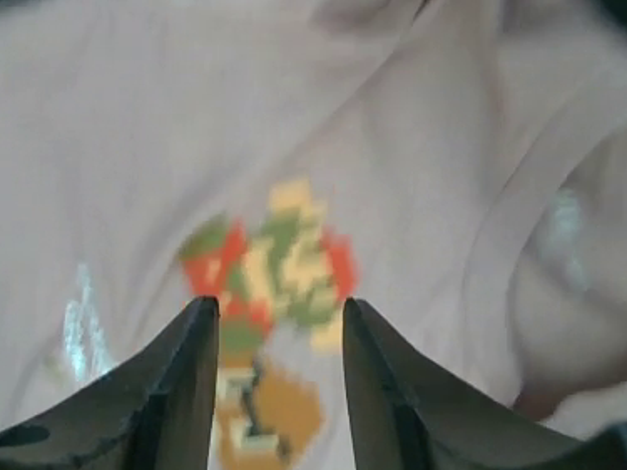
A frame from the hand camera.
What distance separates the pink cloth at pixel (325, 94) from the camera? 0.309 m.
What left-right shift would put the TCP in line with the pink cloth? Right: 0.021 m.
